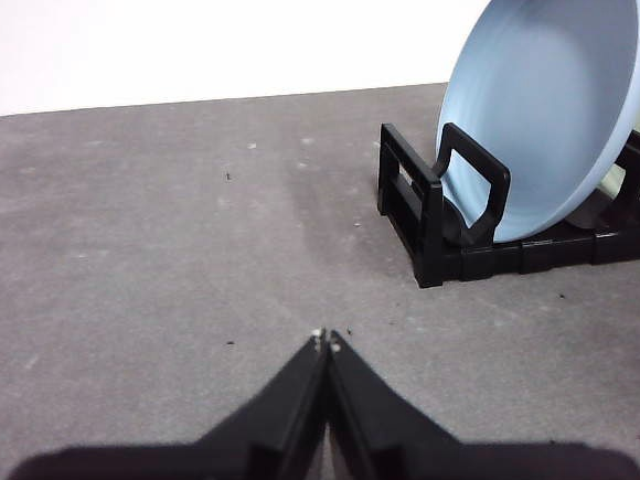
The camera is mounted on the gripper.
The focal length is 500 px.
Depth to the spot at pixel (262, 221), please. (Unit: inches) -> Approx. 16.9 inches
depth of the spot at pixel (473, 59)
(Unit: inches) -> Approx. 16.8 inches
what is distance of the spot at pixel (371, 343) to the camera
(Unit: inches) -> Approx. 11.8 inches
How far off is the spot at pixel (368, 74) from whoever took this picture? (Unit: inches) -> Approx. 29.8 inches
What distance separates the spot at pixel (427, 49) from the camera? (Unit: inches) -> Approx. 29.6 inches
Has the spot at pixel (359, 86) got more than 55 inches of space between it and the camera? Reply YES or NO. -> NO
Give an estimate of the distance between the spot at pixel (262, 221) and the spot at pixel (427, 49). (Unit: inches) -> Approx. 18.5 inches
Camera-to-spot at pixel (310, 162) range? (Unit: inches) -> Approx. 20.9 inches
